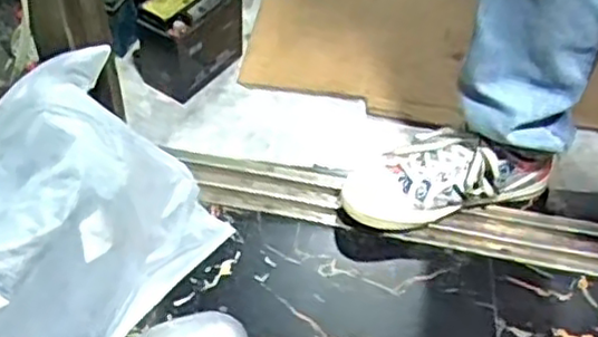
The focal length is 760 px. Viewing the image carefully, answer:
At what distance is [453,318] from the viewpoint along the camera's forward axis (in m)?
0.861

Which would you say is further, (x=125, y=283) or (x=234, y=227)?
(x=234, y=227)

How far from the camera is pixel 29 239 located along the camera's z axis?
26.94 inches

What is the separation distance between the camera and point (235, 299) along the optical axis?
2.791 feet

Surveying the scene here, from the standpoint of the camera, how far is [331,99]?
1.080 meters

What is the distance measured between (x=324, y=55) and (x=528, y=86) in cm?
38.3

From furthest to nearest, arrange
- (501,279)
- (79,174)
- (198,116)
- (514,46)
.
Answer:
(198,116) → (501,279) → (514,46) → (79,174)

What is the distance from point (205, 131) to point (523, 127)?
410 millimetres

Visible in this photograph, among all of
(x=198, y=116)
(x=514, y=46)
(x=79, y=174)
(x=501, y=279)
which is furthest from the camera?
(x=198, y=116)

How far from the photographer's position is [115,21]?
1.081 meters

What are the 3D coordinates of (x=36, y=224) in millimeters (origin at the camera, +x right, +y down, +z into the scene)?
(-248, 53, 700)

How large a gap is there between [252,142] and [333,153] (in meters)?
0.110

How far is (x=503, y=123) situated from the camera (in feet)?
2.788

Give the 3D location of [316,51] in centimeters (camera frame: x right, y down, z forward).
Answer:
(2.5, -17.4, 115.0)

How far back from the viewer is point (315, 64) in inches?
45.21

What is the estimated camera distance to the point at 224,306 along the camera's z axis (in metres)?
0.842

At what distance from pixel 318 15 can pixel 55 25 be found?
52.3 centimetres

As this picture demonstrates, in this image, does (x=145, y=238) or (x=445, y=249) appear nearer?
(x=145, y=238)

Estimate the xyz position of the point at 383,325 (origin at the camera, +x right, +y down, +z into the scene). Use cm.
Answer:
(9.2, 17.4, 84.6)

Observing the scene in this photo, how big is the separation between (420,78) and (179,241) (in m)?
0.443

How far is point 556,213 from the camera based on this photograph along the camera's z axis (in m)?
0.985

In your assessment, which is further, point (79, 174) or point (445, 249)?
point (445, 249)

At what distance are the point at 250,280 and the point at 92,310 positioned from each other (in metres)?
0.190
